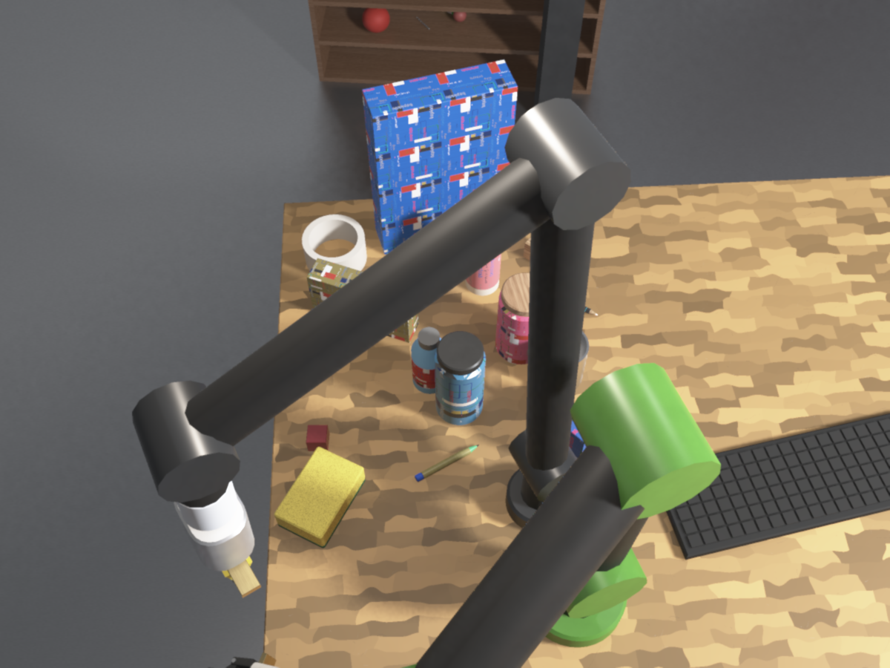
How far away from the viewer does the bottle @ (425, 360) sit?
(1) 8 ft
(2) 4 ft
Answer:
(2)
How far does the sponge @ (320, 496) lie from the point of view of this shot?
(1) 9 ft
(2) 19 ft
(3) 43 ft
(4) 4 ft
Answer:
(4)
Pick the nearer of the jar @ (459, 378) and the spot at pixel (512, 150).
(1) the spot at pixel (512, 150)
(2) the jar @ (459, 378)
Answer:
(1)
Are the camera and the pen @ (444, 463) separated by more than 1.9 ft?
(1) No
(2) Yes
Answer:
(2)
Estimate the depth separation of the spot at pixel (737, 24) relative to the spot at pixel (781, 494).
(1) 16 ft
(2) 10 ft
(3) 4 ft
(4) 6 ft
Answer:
(4)
